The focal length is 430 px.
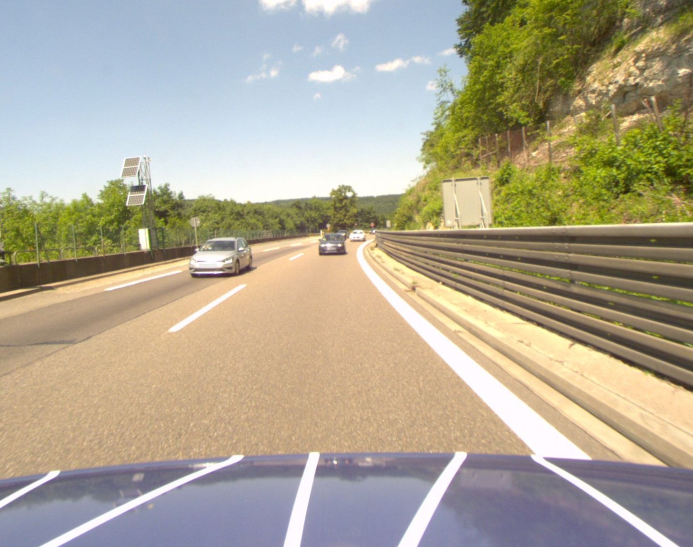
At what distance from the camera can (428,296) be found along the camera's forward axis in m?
10.1

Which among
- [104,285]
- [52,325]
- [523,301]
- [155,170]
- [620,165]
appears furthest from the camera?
[155,170]

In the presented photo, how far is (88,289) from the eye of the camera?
13464 millimetres

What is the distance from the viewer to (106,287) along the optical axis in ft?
46.1

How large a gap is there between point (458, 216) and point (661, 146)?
4430 millimetres

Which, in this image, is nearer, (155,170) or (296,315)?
(296,315)

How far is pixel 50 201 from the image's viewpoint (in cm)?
3525

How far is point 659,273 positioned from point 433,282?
27.6 ft

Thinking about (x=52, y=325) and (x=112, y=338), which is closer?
(x=112, y=338)

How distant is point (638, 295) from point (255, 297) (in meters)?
8.83

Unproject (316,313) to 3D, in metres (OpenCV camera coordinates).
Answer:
(-0.65, 0.79, 8.97)

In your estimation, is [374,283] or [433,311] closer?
[433,311]

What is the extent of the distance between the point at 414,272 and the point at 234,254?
21.8 feet

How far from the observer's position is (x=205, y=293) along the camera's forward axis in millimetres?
12037

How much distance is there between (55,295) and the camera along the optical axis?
476 inches

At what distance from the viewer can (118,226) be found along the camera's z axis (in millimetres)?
30666

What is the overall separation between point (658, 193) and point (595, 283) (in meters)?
5.33

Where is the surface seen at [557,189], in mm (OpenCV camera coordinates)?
(6546, -2668, 13986)

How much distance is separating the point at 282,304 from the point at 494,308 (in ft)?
15.4

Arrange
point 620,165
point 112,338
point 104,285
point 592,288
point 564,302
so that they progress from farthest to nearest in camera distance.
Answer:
1. point 104,285
2. point 620,165
3. point 112,338
4. point 564,302
5. point 592,288

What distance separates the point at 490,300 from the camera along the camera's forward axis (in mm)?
8041

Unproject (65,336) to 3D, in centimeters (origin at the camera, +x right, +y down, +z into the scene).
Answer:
(-493, 110, 733)

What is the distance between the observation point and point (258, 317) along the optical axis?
28.4 ft
